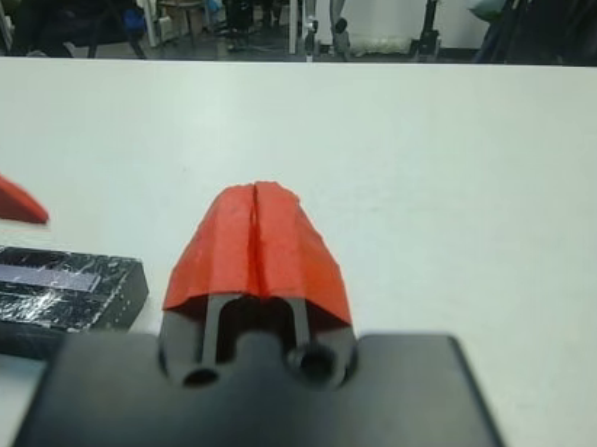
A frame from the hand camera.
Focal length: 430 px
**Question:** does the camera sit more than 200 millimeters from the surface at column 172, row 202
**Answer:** yes

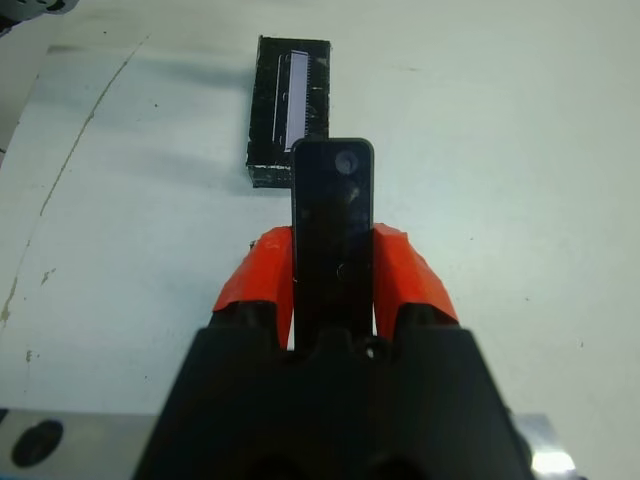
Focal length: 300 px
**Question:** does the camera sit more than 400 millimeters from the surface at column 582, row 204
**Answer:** no

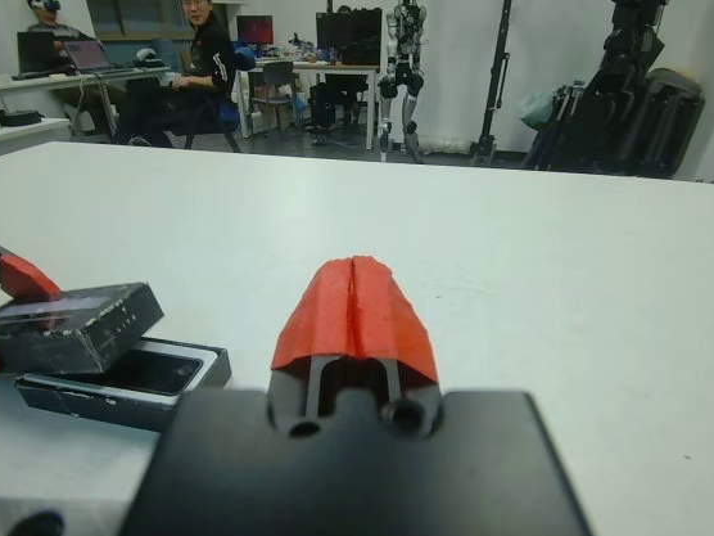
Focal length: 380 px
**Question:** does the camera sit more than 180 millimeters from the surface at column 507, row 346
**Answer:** yes

